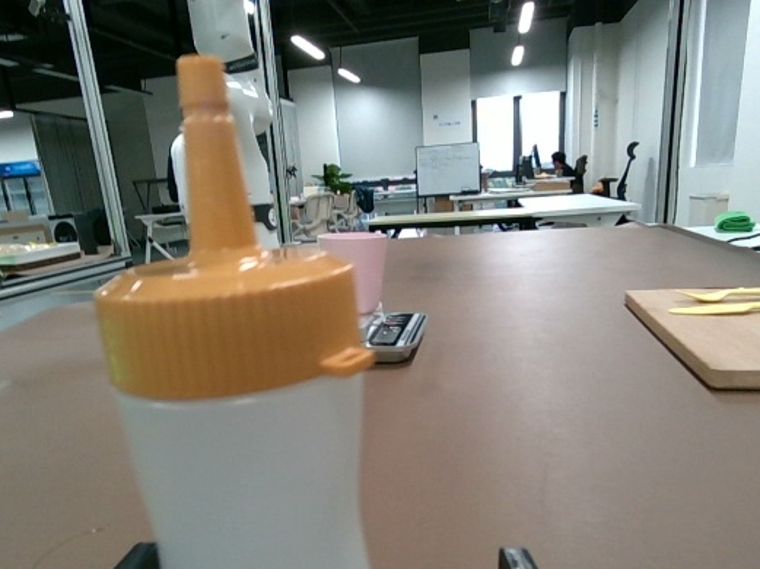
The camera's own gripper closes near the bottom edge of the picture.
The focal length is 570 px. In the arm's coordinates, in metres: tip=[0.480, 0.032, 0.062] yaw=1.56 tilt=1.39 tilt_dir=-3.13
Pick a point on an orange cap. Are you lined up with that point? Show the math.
Orange cap: pixel (229, 320)
Where the gripper would land if lowered vertically: below the image
Error right in the image ~ -0.010 m
Error up in the image ~ -0.034 m (measured parallel to the ground, though from here the point appears above the landing spot)
Image right, in the arm's axes = (cos(yaw), sin(yaw)) = (cos(1.56), sin(1.56)) = (0.011, 1.000)
Image up, in the arm's axes = (-sin(yaw), cos(yaw)) = (-1.000, 0.011)
Move = error right * image right + error up * image up = -0.010 * (0.011, 1.000) + (-0.034) * (-1.000, 0.011) = (0.034, -0.010) m
Target = tip + move = (0.480, 0.032) + (0.034, -0.010) = (0.514, 0.022) m
Distance to move = sqrt(0.034**2 + (-0.010)**2) = 0.035 m
Lined up (within 0.02 m)? 0.035 >= 0.02, so no
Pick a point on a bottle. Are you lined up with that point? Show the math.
Bottle: pixel (235, 353)
Where the gripper would land if lowered vertically: below the image
Error right in the image ~ -0.010 m
Error up in the image ~ -0.035 m (measured parallel to the ground, though from here the point appears above the landing spot)
Image right, in the arm's axes = (cos(yaw), sin(yaw)) = (cos(1.56), sin(1.56)) = (0.011, 1.000)
Image up, in the arm's axes = (-sin(yaw), cos(yaw)) = (-1.000, 0.011)
Move = error right * image right + error up * image up = -0.010 * (0.011, 1.000) + (-0.035) * (-1.000, 0.011) = (0.035, -0.010) m
Target = tip + move = (0.480, 0.032) + (0.035, -0.010) = (0.515, 0.022) m
Distance to move = sqrt(0.035**2 + (-0.010)**2) = 0.036 m
Lined up (within 0.02 m)? 0.036 >= 0.02, so no
